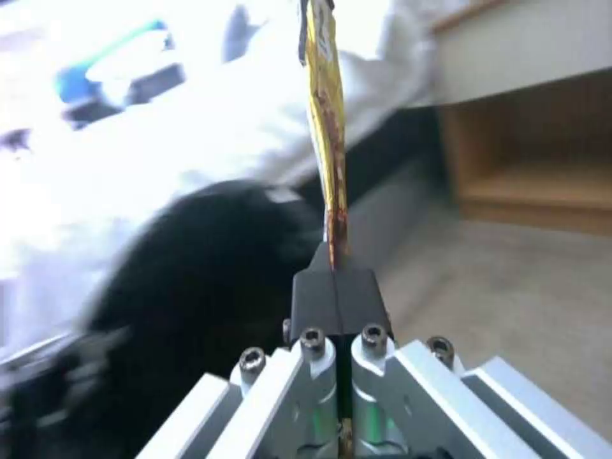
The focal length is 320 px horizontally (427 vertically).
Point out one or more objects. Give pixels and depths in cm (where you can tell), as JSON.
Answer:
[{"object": "wooden nightstand", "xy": [529, 140], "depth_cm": 98.3}, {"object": "black trash bin", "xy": [191, 281]}]

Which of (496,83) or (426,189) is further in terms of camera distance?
(426,189)

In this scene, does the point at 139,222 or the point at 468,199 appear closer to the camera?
the point at 139,222

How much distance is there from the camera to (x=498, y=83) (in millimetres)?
724

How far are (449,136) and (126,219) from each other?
0.820m

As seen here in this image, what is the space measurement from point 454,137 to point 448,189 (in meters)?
0.264

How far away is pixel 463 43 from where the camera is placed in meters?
0.755

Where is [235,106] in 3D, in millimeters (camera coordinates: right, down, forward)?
(-142, -183, 636)

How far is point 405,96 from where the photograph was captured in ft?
2.585

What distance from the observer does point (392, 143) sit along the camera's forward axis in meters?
0.908

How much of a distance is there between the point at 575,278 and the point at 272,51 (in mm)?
724

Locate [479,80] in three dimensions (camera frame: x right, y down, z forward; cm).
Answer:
(42.3, -26.8, 75.6)

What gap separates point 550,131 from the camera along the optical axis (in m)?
0.928

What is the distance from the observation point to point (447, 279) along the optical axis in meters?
0.782

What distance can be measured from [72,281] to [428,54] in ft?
2.790

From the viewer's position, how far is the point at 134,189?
550 millimetres

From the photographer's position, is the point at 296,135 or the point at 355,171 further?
the point at 355,171

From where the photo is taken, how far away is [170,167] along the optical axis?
57.5 centimetres
